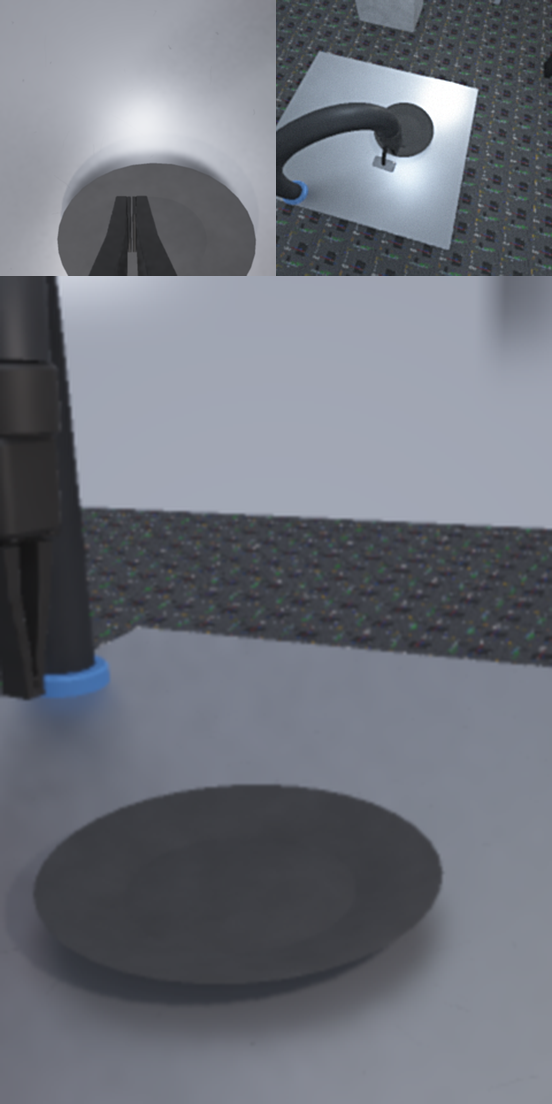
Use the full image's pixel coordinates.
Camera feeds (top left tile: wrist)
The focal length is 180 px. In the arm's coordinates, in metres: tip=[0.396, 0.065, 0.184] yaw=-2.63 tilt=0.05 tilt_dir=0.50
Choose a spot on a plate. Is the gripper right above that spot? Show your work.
Plate: at (181, 215)
Where the gripper would land: (136, 144)
Offset right in the image ≈ 0.061 m
Offset up in the image ≈ -0.101 m
Image right, in the arm's axes = (cos(yaw), sin(yaw)) = (cos(-2.63), sin(-2.63)) = (-0.872, -0.490)
Image up, in the arm's axes = (-sin(yaw), cos(yaw)) = (0.490, -0.872)
Move = offset right * image right + offset up * image up = 0.061 * (-0.872, -0.490) + (-0.101) * (0.490, -0.872) = (-0.103, 0.058) m
Target = tip + move = (0.396, 0.065) + (-0.103, 0.058) = (0.293, 0.123) m
Length of the move = sqrt((-0.103)^2 + 0.058^2) = 0.118 m
Lined up (within 0.02 m)? 0.118 >= 0.02, so no
